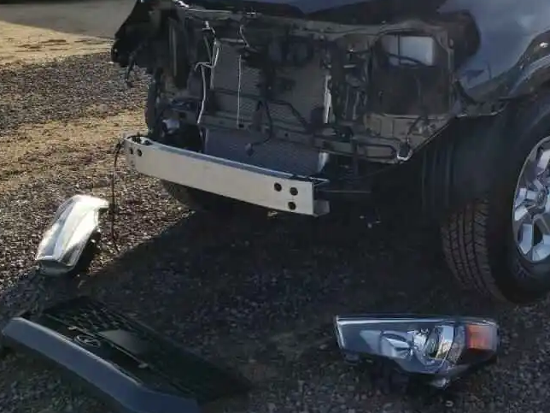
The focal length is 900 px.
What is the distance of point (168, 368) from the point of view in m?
3.23

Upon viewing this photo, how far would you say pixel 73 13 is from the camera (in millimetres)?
15908

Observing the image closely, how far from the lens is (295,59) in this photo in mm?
3593

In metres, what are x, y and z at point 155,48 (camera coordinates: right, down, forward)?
(-0.55, -0.73, 4.22)

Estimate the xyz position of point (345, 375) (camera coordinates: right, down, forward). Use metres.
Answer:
(0.26, 0.61, 3.31)

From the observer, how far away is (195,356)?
336 centimetres

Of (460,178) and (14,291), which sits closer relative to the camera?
(460,178)

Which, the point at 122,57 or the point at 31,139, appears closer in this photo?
the point at 122,57

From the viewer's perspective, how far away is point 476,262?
3.57 metres

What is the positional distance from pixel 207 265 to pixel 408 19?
1.65 meters

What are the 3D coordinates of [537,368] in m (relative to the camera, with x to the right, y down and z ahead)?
(0.96, 0.60, 3.31)

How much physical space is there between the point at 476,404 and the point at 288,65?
149 cm

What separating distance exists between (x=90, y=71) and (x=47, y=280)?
18.9ft

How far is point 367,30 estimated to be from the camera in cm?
329

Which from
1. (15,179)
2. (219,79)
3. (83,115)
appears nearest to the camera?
(219,79)

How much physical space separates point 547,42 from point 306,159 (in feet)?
3.53

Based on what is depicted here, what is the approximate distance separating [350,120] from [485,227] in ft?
2.20

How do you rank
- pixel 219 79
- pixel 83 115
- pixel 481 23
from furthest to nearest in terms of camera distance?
pixel 83 115, pixel 219 79, pixel 481 23

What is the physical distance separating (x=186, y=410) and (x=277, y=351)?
24.1 inches

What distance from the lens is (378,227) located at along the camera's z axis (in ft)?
15.1

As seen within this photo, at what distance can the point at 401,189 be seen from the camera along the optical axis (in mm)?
3620

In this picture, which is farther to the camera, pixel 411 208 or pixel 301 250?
pixel 301 250

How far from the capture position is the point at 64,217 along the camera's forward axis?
4.37 m
